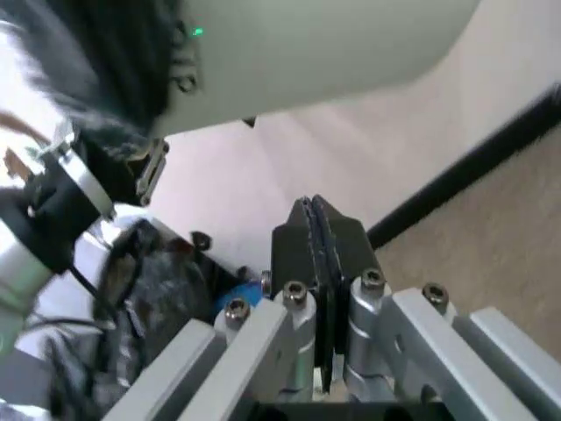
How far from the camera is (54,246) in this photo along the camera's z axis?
224 millimetres

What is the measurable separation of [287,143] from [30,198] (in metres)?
0.443

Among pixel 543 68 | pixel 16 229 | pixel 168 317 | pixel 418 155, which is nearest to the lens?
pixel 16 229

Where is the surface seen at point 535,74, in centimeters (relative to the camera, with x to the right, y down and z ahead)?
(39.5, -16.0, 42.9)

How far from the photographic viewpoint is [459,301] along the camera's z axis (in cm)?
47.5

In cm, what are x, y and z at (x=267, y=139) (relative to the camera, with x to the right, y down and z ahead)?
(-1.8, -11.6, 59.4)

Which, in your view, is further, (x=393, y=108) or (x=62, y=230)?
(x=393, y=108)

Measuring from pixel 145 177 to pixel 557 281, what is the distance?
1.702 ft

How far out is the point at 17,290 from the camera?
213 mm

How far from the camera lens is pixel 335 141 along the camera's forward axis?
57.0 cm

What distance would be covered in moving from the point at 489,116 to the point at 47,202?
0.611 meters

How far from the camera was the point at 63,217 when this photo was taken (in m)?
0.227

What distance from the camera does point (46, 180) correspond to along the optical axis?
8.90 inches

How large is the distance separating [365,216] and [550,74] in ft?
1.161

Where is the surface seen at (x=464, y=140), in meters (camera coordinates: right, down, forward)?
(0.341, -0.100, 0.513)

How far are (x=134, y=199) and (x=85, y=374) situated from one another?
3.261 feet

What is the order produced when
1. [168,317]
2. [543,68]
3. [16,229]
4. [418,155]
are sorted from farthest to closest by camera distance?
[168,317], [418,155], [543,68], [16,229]

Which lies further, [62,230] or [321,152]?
[321,152]

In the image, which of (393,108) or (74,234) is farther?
(393,108)

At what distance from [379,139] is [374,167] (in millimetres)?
53

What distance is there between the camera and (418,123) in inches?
20.19

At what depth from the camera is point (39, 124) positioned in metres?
0.699

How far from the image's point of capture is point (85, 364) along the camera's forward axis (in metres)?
1.014
